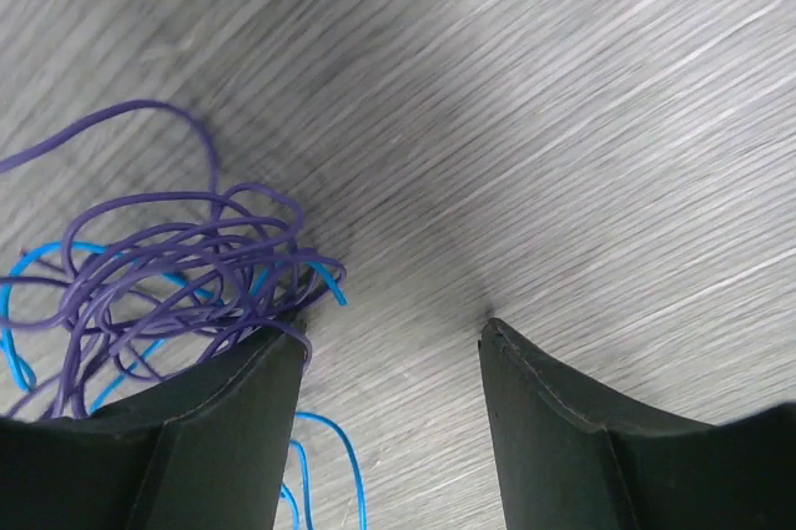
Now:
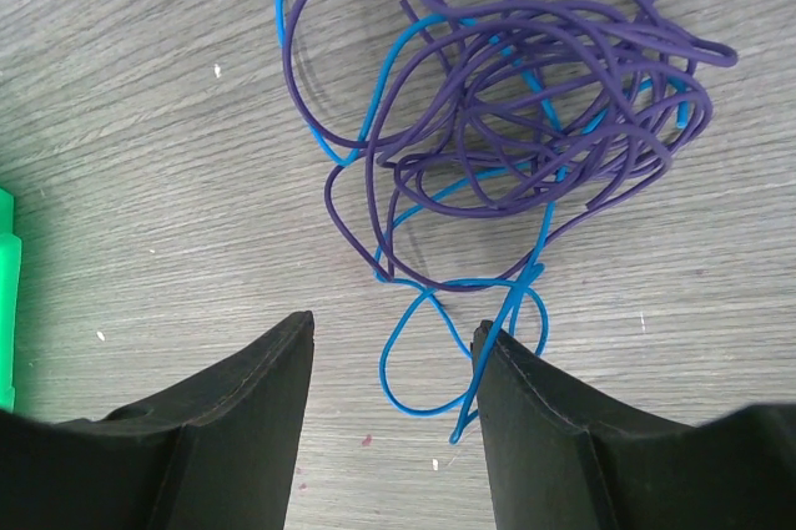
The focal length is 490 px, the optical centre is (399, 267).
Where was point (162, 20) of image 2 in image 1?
out of view
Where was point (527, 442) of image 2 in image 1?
on the gripper
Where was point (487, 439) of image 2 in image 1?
on the gripper
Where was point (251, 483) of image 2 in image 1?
on the gripper
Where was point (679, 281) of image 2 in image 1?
[408, 331]
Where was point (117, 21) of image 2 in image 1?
out of view
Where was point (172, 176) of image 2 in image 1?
out of view
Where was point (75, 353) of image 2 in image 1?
out of view
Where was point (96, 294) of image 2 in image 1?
out of view
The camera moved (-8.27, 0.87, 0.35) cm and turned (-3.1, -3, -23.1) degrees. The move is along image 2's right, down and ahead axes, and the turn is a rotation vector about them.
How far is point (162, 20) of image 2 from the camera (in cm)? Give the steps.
Same point in image 1: out of view, so can't triangulate
Depth by eye ≈ 14.9 cm
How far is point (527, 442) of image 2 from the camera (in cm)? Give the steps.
Same point in image 1: it moves with the camera, so can't triangulate
Depth by eye ≈ 8.4 cm
